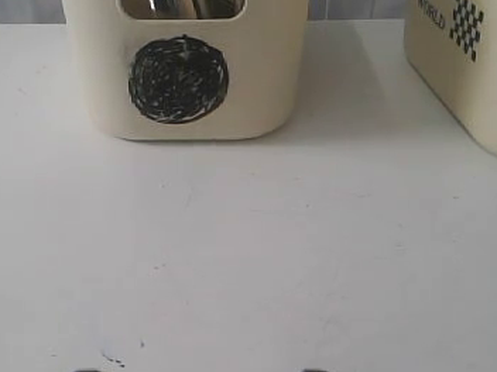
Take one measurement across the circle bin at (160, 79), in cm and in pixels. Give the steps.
Actual size ≈ 15.6 cm
Edge pixels: (69, 33), (304, 33)
Apparent size = 304 - 69 = 235 px
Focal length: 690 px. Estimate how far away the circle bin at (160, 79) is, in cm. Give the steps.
Depth = focal length × actual size / apparent size = 690 × 15.6 / 235 = 45.8 cm
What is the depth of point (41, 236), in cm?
41.6
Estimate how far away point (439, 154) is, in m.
0.483
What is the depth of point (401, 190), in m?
0.448
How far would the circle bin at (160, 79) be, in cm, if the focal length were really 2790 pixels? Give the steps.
Depth = focal length × actual size / apparent size = 2790 × 15.6 / 235 = 185.2 cm
